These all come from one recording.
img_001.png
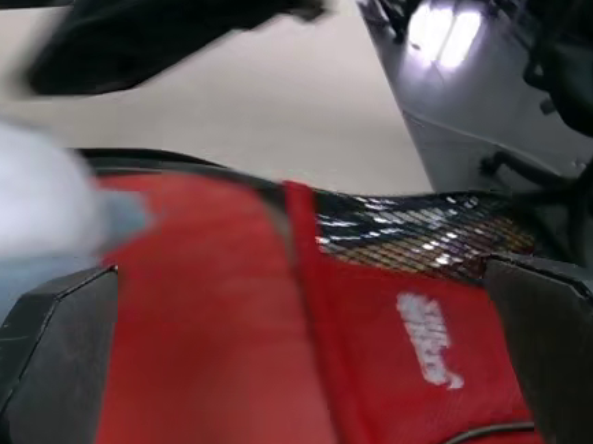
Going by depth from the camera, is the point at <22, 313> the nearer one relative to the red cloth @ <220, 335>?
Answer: yes
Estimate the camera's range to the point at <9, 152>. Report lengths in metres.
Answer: 0.134 meters
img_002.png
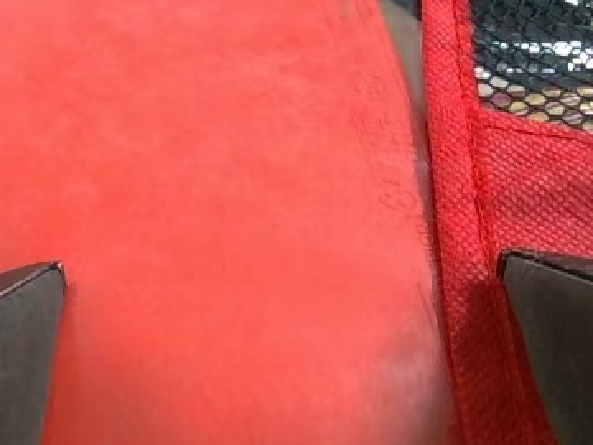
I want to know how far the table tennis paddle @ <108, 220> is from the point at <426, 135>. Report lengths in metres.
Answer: 0.061 meters
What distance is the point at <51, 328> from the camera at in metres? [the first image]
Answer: 0.070 meters
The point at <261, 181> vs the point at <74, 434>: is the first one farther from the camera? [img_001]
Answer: yes
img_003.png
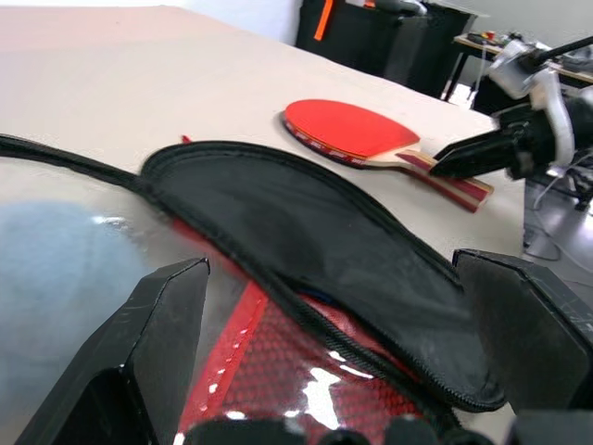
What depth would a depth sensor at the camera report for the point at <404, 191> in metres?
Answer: 0.339 meters
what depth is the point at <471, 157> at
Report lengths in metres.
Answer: 0.337 meters
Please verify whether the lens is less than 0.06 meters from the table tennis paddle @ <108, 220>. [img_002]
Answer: no
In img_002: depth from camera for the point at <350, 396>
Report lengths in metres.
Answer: 0.102 meters
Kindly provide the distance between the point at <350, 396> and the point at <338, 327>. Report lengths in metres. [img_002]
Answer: 0.011 meters
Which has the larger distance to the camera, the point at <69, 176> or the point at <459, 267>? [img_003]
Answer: the point at <69, 176>
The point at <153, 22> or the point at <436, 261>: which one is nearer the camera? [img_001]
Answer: the point at <153, 22>
